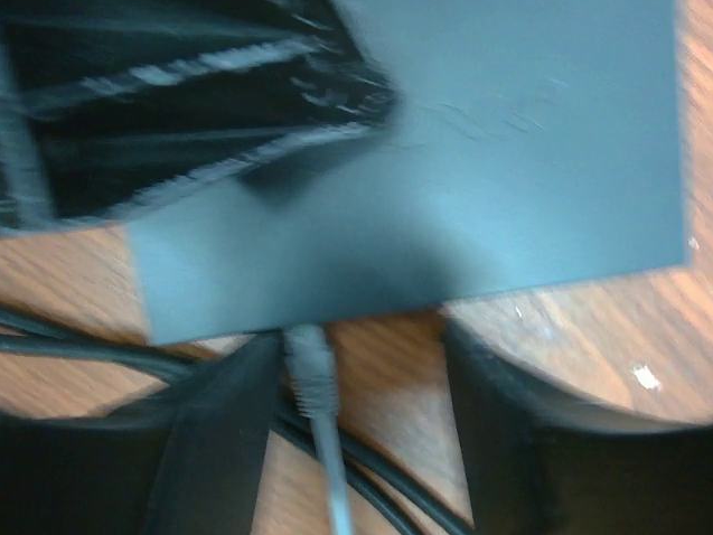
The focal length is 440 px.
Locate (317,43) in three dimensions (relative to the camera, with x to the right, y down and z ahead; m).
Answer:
(-0.007, -0.041, 0.081)

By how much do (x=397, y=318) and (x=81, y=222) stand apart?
0.340 ft

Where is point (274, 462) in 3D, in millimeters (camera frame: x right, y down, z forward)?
(-30, 71, 159)

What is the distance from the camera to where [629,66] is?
11.9 centimetres

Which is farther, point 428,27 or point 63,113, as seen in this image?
point 428,27

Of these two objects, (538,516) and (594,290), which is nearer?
(538,516)

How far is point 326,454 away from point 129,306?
85 mm

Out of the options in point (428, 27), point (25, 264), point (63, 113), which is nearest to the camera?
point (63, 113)

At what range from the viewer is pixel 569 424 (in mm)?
68

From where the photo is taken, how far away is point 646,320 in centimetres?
15.1

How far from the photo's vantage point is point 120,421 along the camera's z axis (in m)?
0.065

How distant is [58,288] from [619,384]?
20.0 cm

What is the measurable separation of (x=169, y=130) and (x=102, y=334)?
10.7 cm

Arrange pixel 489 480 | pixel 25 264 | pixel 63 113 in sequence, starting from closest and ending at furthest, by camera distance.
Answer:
1. pixel 63 113
2. pixel 489 480
3. pixel 25 264

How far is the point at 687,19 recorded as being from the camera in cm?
13.8

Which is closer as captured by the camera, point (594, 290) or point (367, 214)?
point (367, 214)

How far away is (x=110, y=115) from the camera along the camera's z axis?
0.214ft

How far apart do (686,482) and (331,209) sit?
101 mm

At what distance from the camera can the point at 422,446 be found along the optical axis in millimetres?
158

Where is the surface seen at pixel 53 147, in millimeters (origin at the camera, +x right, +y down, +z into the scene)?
(-43, -17, 62)

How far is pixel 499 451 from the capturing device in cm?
8.1

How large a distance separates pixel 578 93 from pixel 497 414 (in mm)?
91

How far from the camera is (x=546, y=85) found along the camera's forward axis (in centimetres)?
11.9
